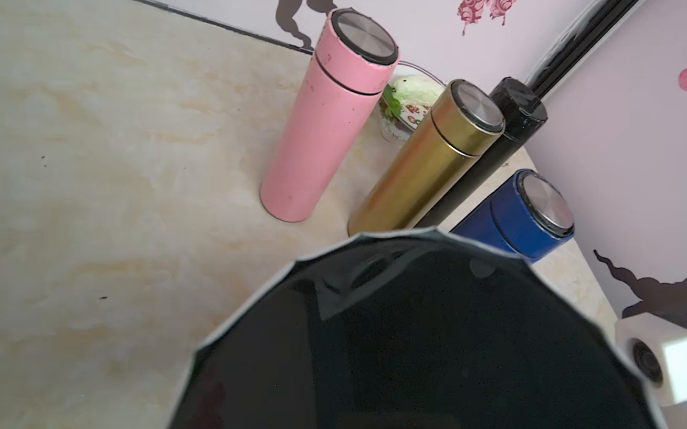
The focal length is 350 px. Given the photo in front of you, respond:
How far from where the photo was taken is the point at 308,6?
0.582 m

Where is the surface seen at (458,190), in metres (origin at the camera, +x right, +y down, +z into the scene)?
(0.142, -0.028, 0.409)

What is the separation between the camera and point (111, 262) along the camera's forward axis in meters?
0.335

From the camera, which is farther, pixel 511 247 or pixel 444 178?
pixel 444 178

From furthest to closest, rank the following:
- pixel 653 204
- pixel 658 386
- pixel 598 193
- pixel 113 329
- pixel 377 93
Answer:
pixel 598 193
pixel 653 204
pixel 113 329
pixel 377 93
pixel 658 386

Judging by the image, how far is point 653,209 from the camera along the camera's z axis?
1.954 feet

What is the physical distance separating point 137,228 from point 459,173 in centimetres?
30.0

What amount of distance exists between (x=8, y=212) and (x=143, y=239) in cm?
9.2

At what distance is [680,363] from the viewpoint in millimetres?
142

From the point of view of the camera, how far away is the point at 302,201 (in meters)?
0.390

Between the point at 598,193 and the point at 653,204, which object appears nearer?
the point at 653,204

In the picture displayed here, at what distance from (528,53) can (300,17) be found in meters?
0.529

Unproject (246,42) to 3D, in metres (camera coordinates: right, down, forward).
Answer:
(-0.142, -0.246, 0.550)

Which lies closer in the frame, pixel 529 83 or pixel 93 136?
pixel 93 136

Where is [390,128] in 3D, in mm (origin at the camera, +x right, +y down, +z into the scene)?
(84, -138, 585)

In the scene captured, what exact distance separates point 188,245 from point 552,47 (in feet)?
2.790

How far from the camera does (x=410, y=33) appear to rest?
656 mm

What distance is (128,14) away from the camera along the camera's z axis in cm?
48.2

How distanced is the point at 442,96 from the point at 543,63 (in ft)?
2.261

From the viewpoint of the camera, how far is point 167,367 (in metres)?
0.312

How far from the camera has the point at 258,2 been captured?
1.849ft

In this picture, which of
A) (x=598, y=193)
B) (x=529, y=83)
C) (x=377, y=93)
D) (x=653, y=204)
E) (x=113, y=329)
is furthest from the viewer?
(x=529, y=83)

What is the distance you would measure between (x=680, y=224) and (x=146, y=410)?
0.809 m
